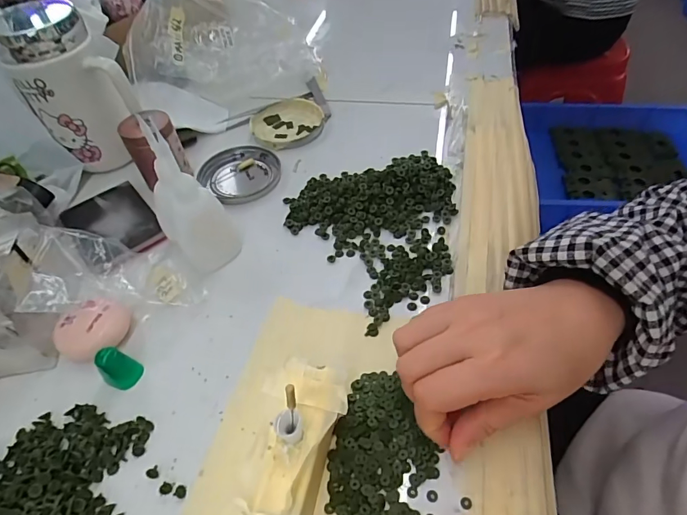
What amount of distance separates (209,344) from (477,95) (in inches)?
15.49

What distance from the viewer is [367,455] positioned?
0.248 meters

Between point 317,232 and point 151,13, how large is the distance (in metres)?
0.327

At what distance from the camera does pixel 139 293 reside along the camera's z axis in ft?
1.076

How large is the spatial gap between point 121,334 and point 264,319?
100 mm

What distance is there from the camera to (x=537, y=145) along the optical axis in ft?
3.458

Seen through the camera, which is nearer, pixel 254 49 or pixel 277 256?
pixel 277 256

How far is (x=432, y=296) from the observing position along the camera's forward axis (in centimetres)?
32.0

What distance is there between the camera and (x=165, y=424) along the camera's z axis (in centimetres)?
27.5

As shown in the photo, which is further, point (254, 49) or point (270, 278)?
point (254, 49)

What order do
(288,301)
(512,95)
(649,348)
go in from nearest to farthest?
1. (649,348)
2. (288,301)
3. (512,95)

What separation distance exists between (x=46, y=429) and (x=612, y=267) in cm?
35.2

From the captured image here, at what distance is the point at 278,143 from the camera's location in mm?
458

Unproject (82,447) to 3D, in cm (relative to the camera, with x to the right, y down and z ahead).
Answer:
(-15.3, 11.2, 25.7)

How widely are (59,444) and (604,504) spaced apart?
0.370 metres

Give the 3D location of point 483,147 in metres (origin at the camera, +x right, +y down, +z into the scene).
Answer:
(0.139, -0.109, 0.425)

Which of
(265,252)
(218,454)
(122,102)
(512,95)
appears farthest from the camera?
(512,95)

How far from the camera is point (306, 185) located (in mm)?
413

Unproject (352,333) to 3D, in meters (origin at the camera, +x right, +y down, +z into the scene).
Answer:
(0.007, 0.054, 0.306)

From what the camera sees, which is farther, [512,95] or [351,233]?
[512,95]

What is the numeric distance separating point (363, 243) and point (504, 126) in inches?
8.53

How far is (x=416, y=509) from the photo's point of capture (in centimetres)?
23.1

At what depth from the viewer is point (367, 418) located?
261 mm
